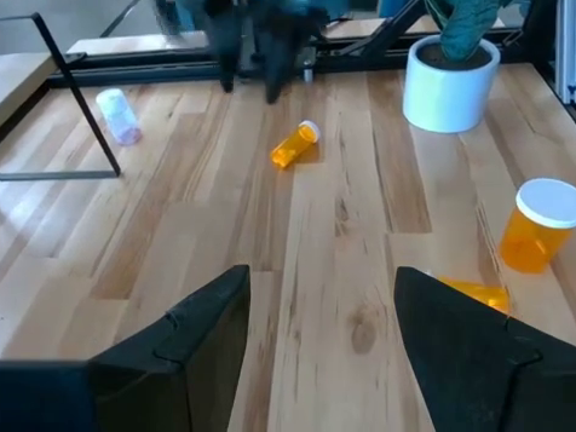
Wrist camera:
If the orange vial at (306, 136) and the white cap at (553, 203) traded places, would the orange vial at (306, 136) then be on the right or left of the white cap at (553, 203) in the photo?
[A] right
[B] left
[A] right

If this photo were rotated a quarter turn clockwise, would the orange vial at (306, 136) end up below or above the white cap at (553, 203)?
[A] above
[B] below
[A] above

Switching sharp focus from the orange vial at (306, 136) to the white cap at (553, 203), should the focus distance move farther or nearer?
[A] farther
[B] nearer
[B] nearer

To make the white cap at (553, 203) as far from the camera as the orange vial at (306, 136), which way would the white cap at (553, 203) need to move, toward the camera or away from the camera?
[A] away from the camera
[B] toward the camera
[A] away from the camera

